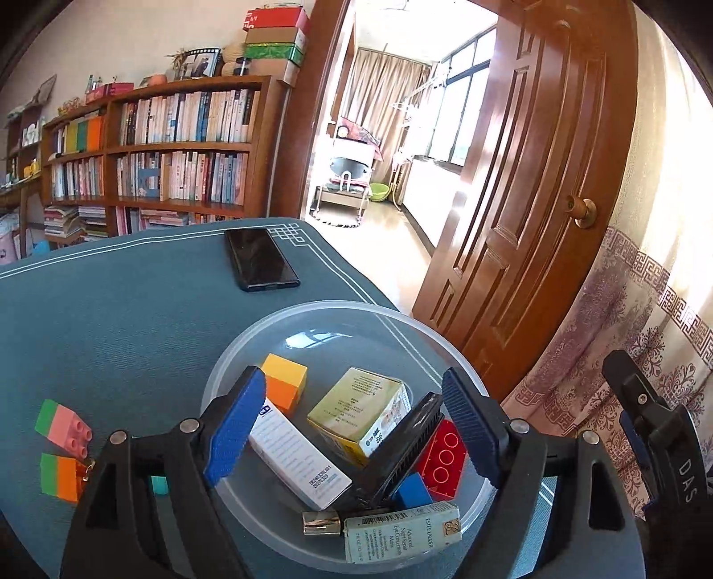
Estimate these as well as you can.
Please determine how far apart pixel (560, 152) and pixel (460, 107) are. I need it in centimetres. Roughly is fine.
286 cm

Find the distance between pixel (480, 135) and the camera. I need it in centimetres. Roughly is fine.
It's roughly 103 cm from the lens.

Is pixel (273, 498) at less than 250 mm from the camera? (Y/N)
Y

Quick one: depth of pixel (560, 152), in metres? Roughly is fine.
The camera is 0.50 m from pixel (560, 152).

